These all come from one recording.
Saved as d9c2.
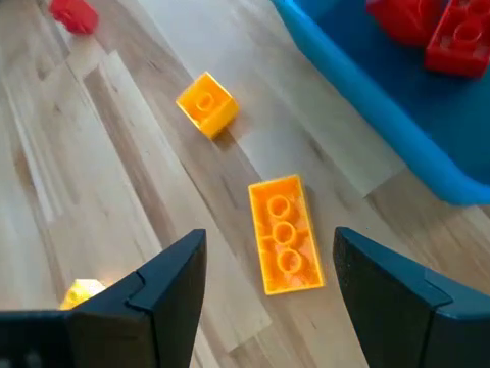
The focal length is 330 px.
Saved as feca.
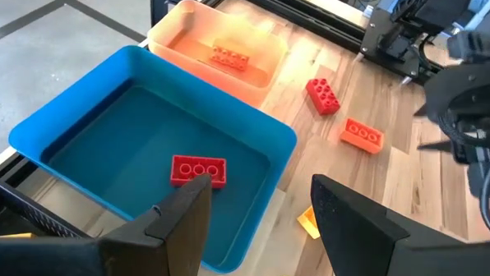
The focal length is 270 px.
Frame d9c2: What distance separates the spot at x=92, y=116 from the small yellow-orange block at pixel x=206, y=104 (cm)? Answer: Roughly 12.8 cm in a straight line.
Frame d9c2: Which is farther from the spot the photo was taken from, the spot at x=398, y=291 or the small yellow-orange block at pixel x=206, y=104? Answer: The small yellow-orange block at pixel x=206, y=104 is more distant.
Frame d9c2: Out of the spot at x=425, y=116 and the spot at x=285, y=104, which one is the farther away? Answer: The spot at x=285, y=104 is the more distant one.
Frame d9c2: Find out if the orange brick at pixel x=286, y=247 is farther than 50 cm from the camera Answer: no
